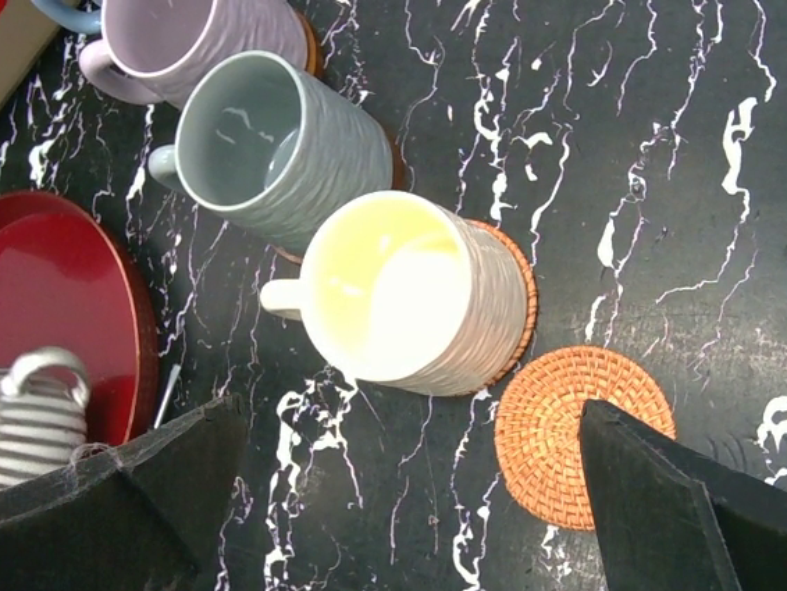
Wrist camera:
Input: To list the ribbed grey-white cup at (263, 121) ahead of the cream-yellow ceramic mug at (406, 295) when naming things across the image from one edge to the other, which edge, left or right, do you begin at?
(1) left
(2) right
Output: (1) left
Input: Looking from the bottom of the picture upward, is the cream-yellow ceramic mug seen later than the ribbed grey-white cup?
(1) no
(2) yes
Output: (1) no
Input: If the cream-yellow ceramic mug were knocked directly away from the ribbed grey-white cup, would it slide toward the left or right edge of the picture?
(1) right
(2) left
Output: (1) right
